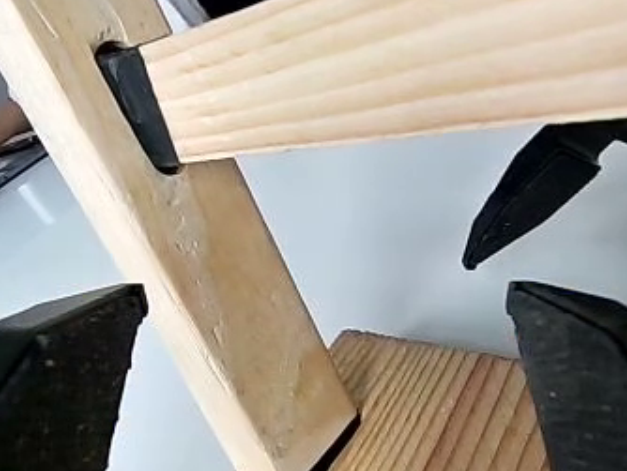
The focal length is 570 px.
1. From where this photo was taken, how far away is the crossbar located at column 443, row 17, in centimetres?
Approximately 7.9 centimetres
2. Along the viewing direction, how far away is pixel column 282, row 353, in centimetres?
Approximately 15.1 centimetres
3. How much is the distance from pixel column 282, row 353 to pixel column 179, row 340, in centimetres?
Approximately 2.9 centimetres
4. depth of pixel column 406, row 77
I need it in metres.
Approximately 0.086 metres
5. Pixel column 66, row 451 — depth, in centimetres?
Approximately 7.1 centimetres
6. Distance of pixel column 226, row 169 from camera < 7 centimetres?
No
